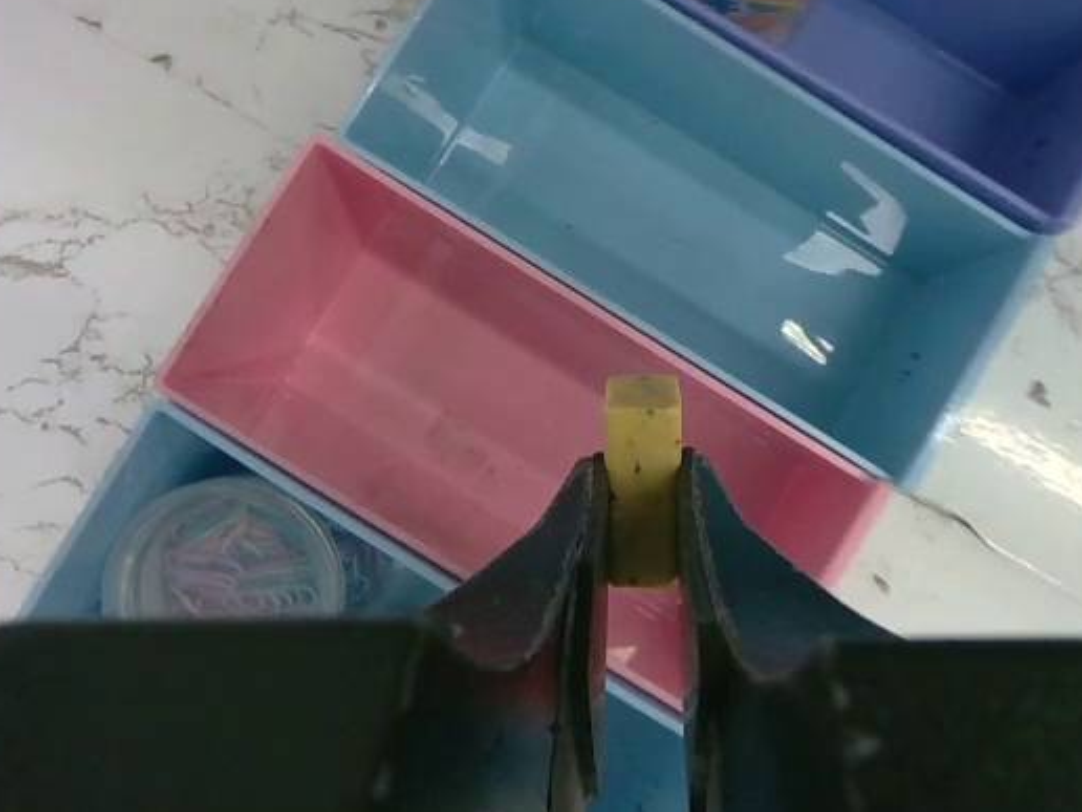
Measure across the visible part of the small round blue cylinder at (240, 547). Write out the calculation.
Actual size ≈ 5.6 cm
Edges: (116, 547), (336, 547)
Size in pixels = 336 - 116 = 220 px
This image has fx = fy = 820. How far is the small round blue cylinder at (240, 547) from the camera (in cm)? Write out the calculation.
Distance = focal length · actual size / size in pixels = 820 · 5.6 / 220 = 20.9 cm
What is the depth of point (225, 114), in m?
0.271
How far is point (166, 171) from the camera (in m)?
0.269
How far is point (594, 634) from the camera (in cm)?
9.1
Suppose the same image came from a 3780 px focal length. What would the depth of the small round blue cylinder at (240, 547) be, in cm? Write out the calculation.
Distance = focal length · actual size / size in pixels = 3780 · 5.6 / 220 = 96.2 cm
